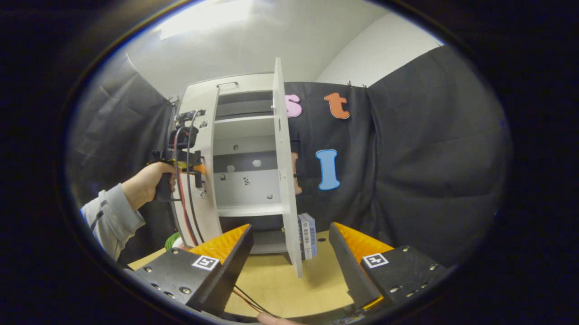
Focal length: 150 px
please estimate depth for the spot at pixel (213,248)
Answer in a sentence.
In camera coordinates, the spot at pixel (213,248) has a depth of 8.6cm.

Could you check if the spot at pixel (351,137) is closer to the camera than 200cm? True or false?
True.

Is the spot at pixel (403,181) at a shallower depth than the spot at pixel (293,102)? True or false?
True.

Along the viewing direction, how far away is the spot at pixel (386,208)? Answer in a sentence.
From the lens, the spot at pixel (386,208) is about 88.9cm away.

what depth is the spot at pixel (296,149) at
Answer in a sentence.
The spot at pixel (296,149) sits 96.2cm from the camera.

